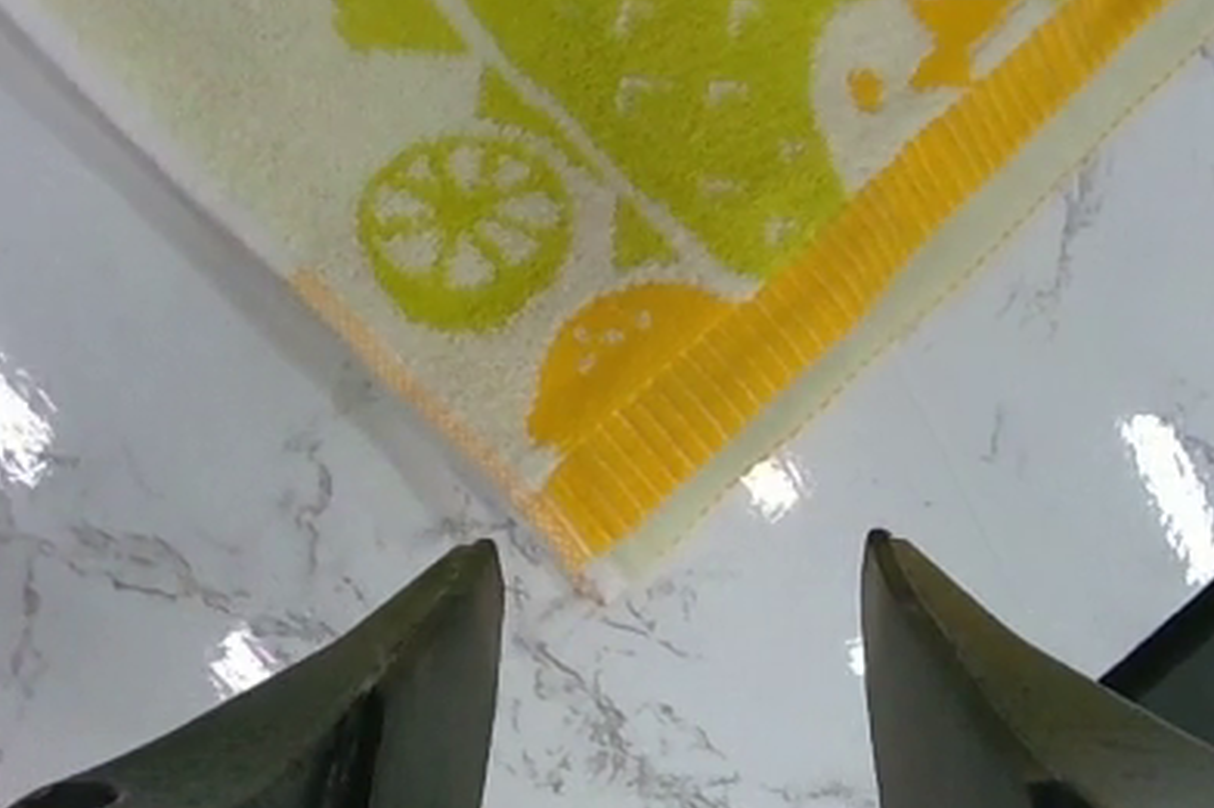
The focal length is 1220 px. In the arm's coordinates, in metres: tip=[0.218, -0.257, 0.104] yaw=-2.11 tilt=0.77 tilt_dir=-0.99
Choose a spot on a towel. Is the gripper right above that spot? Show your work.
Towel: at (620, 29)
Spot straight below the gripper: (517, 443)
Error right in the image ≈ 0.024 m
Error up in the image ≈ 0.074 m
Image right, in the arm's axes = (cos(yaw), sin(yaw)) = (cos(-2.11), sin(-2.11)) = (-0.513, -0.858)
Image up, in the arm's axes = (-sin(yaw), cos(yaw)) = (0.858, -0.513)
Move = error right · image right + error up · image up = 0.024 · (-0.513, -0.858) + 0.074 · (0.858, -0.513) = (0.051, -0.059) m
Goal = tip + move = (0.218, -0.257) + (0.051, -0.059) = (0.269, -0.316) m
Length of the move = √(0.051² + (-0.059)²) = 0.078 m
Lined up (within 0.02 m)? 0.078 ≥ 0.02, so no
